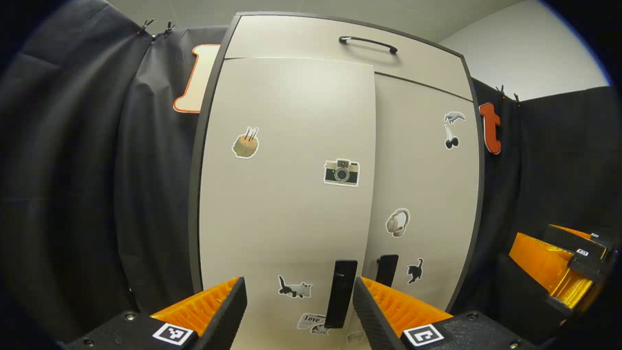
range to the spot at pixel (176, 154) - 0.58m
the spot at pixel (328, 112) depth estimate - 0.31m
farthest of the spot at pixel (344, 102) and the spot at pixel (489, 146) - the spot at pixel (489, 146)
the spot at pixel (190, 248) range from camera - 0.28m
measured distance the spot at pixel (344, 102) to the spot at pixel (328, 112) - 0.03m
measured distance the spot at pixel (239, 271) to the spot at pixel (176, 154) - 0.48m
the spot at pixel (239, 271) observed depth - 0.28m
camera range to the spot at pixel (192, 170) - 0.29m
